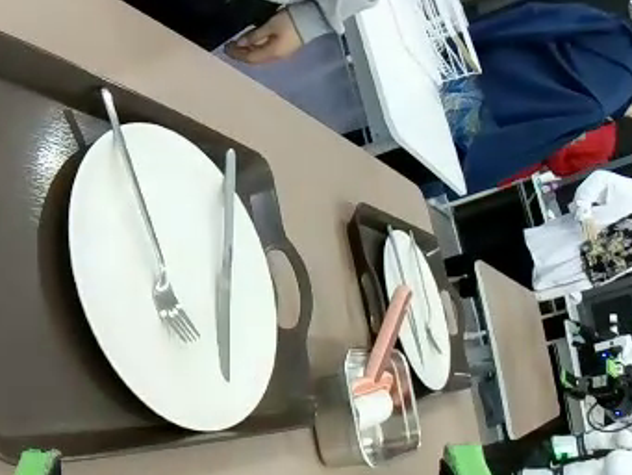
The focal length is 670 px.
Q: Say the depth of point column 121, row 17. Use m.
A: Approximately 0.59m.
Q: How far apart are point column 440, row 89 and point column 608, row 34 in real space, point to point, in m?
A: Best guess: 0.60m.
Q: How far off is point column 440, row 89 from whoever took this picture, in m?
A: The camera is 1.93m from point column 440, row 89.
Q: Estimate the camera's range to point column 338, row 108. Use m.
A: It's 3.47m away.
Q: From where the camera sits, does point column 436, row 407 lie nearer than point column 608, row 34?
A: Yes
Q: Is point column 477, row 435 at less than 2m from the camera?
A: Yes
